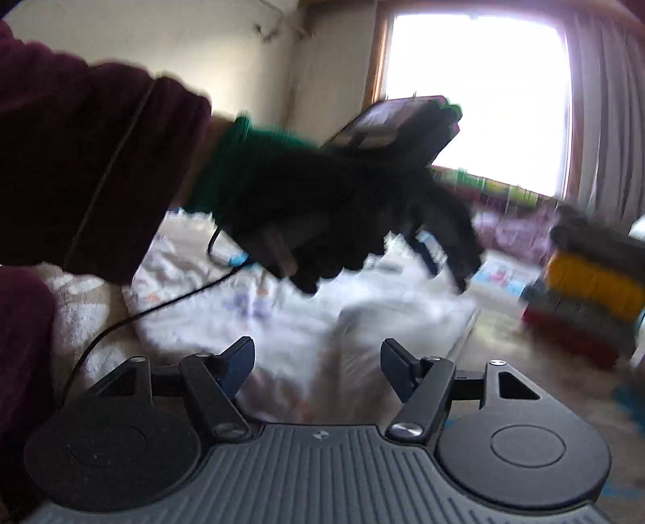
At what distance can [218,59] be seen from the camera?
169.6cm

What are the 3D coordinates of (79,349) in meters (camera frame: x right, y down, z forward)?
(-0.210, 0.067, 0.195)

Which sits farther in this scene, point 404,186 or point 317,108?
point 317,108

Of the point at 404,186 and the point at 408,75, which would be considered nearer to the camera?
the point at 404,186

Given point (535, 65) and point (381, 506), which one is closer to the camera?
point (381, 506)

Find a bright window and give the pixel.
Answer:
[475, 96]

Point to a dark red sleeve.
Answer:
(88,161)

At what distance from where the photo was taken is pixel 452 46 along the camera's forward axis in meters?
1.504

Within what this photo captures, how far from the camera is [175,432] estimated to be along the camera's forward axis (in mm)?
52

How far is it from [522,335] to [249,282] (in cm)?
37.5

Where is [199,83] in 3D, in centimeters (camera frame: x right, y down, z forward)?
(-83.0, -131.4, 166.7)

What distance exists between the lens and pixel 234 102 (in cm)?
194.1

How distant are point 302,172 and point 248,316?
0.146 meters

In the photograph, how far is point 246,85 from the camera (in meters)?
1.965

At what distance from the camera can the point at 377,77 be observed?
1852mm

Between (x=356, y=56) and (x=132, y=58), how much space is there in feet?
5.353

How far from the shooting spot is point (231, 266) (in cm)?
42.4

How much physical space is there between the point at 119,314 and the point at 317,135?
228.0cm

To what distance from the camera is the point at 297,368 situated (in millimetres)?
201
